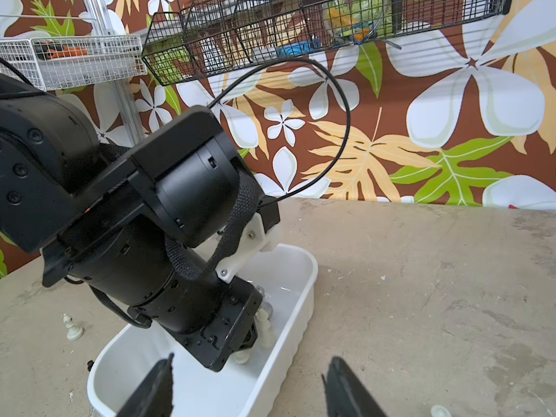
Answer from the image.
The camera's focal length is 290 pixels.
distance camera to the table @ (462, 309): 349 millimeters
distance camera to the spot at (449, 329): 328 millimeters
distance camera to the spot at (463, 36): 485 millimeters
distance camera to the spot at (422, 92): 538 millimeters
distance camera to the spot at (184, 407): 276 millimeters
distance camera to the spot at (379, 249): 468 millimeters
